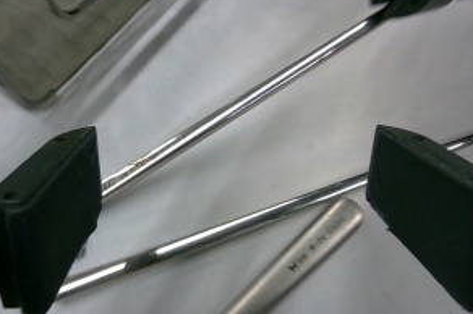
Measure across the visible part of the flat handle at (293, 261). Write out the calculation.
Physical size: about 1.1 cm
Edge pixels: (284, 252), (305, 274)
Apparent size = sqrt((305 - 284)^2 + (274 - 252)^2) = 30 px
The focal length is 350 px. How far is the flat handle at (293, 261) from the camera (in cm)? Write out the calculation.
Depth = focal length * physical size / apparent size = 350 * 1.1 / 30 = 12.8 cm
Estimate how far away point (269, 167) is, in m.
0.149
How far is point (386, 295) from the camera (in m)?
0.127
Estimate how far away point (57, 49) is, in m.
0.150
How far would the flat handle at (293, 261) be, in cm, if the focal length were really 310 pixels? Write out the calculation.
Depth = focal length * physical size / apparent size = 310 * 1.1 / 30 = 11.4 cm
